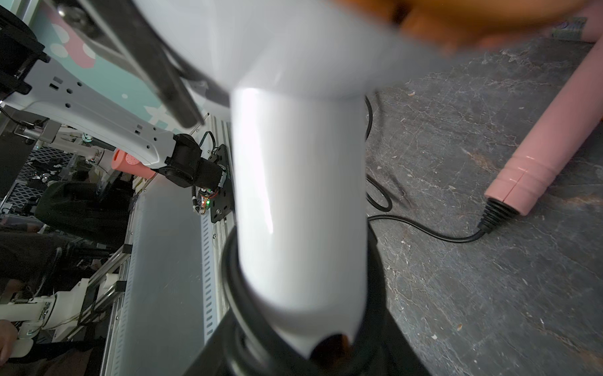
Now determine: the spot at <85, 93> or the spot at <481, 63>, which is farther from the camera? spot at <85, 93>
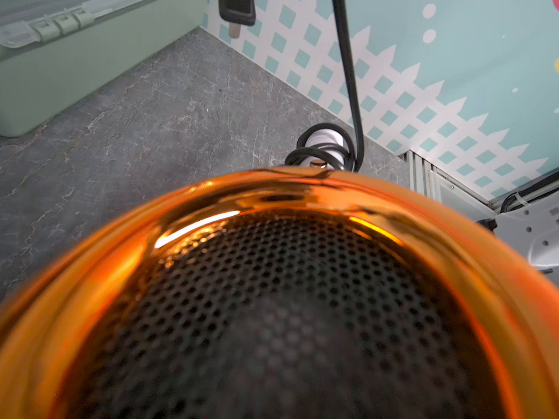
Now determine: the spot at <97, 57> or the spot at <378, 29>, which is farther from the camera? spot at <378, 29>
